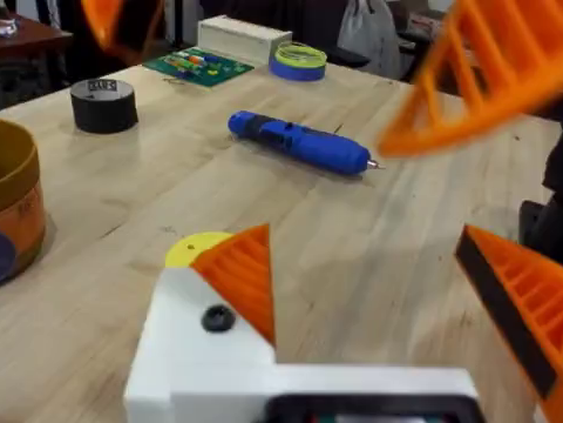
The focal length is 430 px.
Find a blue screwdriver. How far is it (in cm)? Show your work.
Location: (300, 140)
Edges: (297, 159), (307, 127)
Apparent size = sqrt((307 - 297)^2 + (159 - 127)^2) = 34 px
Actual size ≈ 4.6 cm
Distance from the camera = focal length * actual size / apparent size = 430 * 4.6 / 34 = 58.2 cm
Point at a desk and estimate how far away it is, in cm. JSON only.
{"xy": [363, 252], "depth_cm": 45.0}
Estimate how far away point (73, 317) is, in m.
0.341
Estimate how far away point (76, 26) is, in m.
2.473
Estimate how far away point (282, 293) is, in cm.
38.8
